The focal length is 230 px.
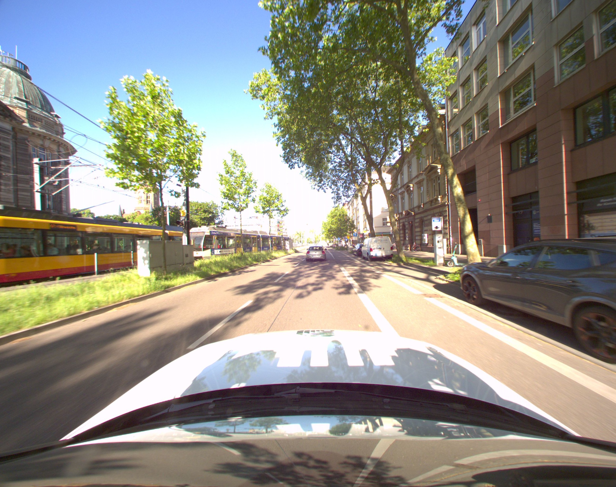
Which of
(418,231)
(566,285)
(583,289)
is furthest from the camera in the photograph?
(418,231)

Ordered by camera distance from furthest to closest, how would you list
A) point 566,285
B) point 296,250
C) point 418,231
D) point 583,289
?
point 296,250, point 418,231, point 566,285, point 583,289

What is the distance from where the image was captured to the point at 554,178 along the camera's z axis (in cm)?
1155

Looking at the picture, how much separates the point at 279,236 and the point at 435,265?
3078 cm

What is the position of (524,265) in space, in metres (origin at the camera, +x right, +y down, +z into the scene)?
(3.81, 0.42, 4.13)

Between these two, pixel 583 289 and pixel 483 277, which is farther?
pixel 483 277

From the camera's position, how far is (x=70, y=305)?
509 centimetres

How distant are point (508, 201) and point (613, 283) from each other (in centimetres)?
1544

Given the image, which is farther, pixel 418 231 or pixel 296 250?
pixel 296 250

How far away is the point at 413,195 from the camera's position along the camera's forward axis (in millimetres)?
30260

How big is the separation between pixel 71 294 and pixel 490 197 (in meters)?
21.8

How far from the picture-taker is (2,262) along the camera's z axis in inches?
375

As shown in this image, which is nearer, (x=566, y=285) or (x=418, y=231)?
(x=566, y=285)

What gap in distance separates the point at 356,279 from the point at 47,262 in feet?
48.1

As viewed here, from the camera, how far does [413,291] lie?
23.4 ft

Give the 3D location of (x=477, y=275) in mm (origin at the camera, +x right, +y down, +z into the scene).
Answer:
(3764, 755, 5263)

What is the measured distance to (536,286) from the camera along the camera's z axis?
12.4 feet

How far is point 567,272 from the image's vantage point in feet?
10.9

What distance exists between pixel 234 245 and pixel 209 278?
1533 centimetres

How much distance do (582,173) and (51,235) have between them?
91.3ft

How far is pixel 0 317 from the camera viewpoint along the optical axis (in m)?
4.30

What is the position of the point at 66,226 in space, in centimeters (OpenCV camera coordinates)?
(-1286, -80, 1204)

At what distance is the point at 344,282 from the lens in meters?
8.84
